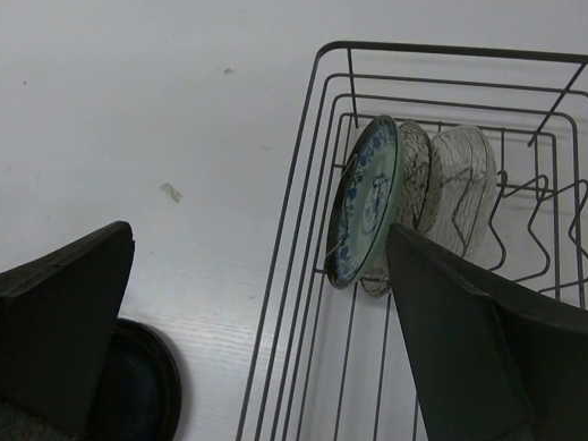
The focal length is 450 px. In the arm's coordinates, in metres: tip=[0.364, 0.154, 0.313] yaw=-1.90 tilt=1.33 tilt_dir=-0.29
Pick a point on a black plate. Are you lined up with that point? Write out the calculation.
Black plate: pixel (142, 396)
Where the gripper would land if lowered straight down: (329, 333)
Error right in the picture ~ -0.174 m
Error up in the picture ~ -0.053 m
Picture right, in the arm's axes = (cos(yaw), sin(yaw)) = (cos(-1.90), sin(-1.90)) = (-0.323, -0.946)
Picture up, in the arm's axes = (-sin(yaw), cos(yaw)) = (0.946, -0.323)
Move = error right * picture right + error up * picture up = -0.174 * (-0.323, -0.946) + (-0.053) * (0.946, -0.323) = (0.006, 0.182) m
Target = tip + move = (0.364, 0.154) + (0.006, 0.182) = (0.370, 0.336) m
Distance to move = sqrt(0.006**2 + 0.182**2) = 0.182 m
Lined up (within 0.02 m)? 0.182 >= 0.02, so no
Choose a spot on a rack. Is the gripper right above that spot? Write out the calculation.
Rack: pixel (469, 53)
Where the gripper would land if lowered straight down: (329, 333)
Error right in the picture ~ 0.140 m
Error up in the picture ~ 0.212 m
Picture right, in the arm's axes = (cos(yaw), sin(yaw)) = (cos(-1.90), sin(-1.90)) = (-0.323, -0.946)
Picture up, in the arm's axes = (-sin(yaw), cos(yaw)) = (0.946, -0.323)
Move = error right * picture right + error up * picture up = 0.140 * (-0.323, -0.946) + 0.212 * (0.946, -0.323) = (0.155, -0.201) m
Target = tip + move = (0.364, 0.154) + (0.155, -0.201) = (0.519, -0.047) m
Distance to move = sqrt(0.155**2 + (-0.201)**2) = 0.254 m
Lined up (within 0.02 m)? 0.254 >= 0.02, so no
